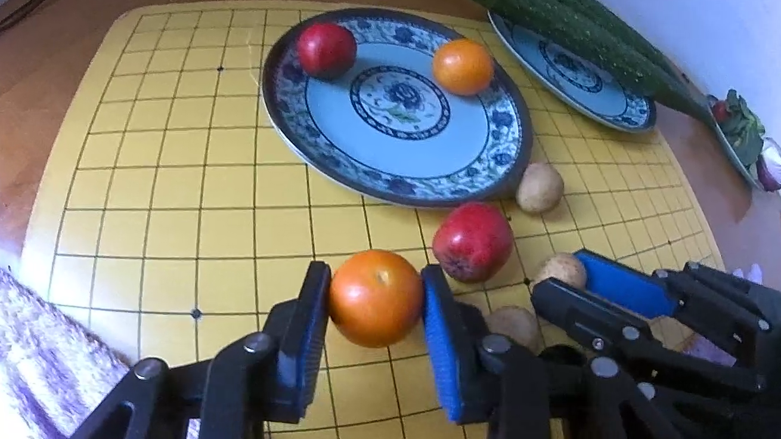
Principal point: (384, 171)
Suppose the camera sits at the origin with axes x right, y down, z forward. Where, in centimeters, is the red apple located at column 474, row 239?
[3.8, 2.2, 12.9]
